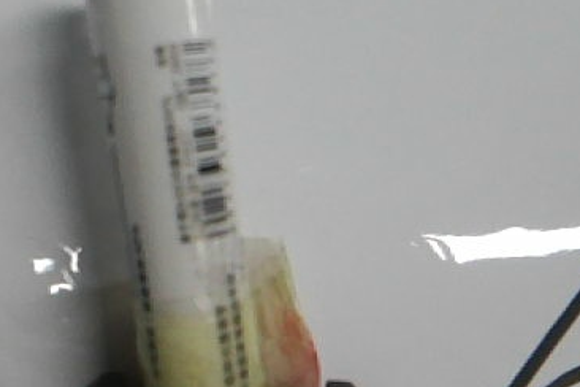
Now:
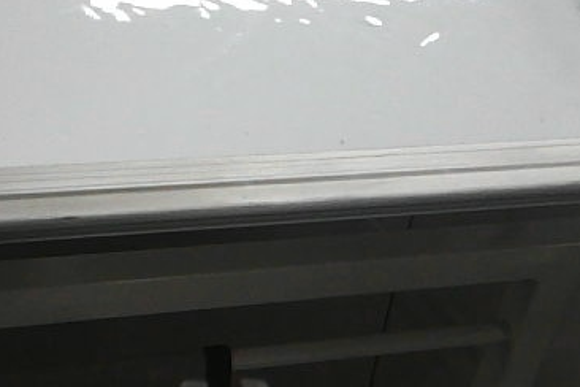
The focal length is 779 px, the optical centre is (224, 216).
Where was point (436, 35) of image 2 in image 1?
out of view
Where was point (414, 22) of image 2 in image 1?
out of view
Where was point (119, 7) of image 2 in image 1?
out of view
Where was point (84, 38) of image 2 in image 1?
out of view
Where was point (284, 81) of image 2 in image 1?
out of view
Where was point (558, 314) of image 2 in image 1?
out of view
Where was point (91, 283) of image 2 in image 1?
out of view
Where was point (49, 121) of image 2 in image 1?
out of view
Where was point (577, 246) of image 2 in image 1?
out of view
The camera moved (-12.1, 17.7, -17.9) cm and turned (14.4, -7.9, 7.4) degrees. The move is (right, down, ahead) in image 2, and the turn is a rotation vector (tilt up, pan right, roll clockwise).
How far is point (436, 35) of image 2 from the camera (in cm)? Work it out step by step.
Match in image 1: out of view, so can't triangulate
Depth ≈ 27.4 cm
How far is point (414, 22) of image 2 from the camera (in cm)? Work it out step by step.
Match in image 1: out of view, so can't triangulate
Depth ≈ 27.3 cm
